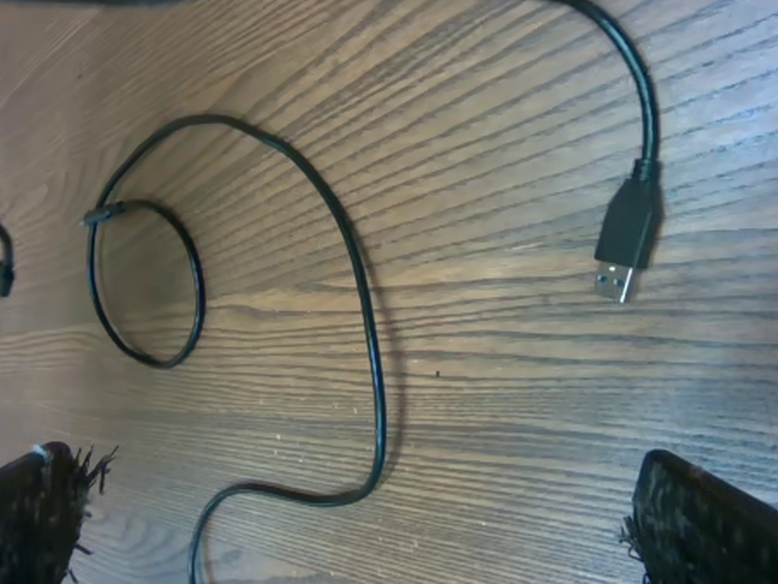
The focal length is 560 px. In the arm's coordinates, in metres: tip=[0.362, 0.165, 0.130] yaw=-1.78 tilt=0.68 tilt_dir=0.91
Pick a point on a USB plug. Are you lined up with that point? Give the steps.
USB plug: at (634, 213)
Spot straight below the gripper: (592, 321)
Gap right in the picture ≈ 0.012 m
Gap up in the picture ≈ 0.040 m
Picture right, in the arm's axes = (cos(yaw), sin(yaw)) = (cos(-1.78), sin(-1.78)) = (-0.208, -0.978)
Picture up, in the arm's axes = (-sin(yaw), cos(yaw)) = (0.978, -0.208)
Move = gap right · picture right + gap up · picture up = 0.012 · (-0.208, -0.978) + 0.040 · (0.978, -0.208) = (0.037, -0.020) m
Target = tip + move = (0.362, 0.165) + (0.037, -0.020) = (0.399, 0.145) m
Length of the move = √(0.037² + (-0.020)²) = 0.042 m
Lined up (within 0.02 m)? 0.042 ≥ 0.02, so no
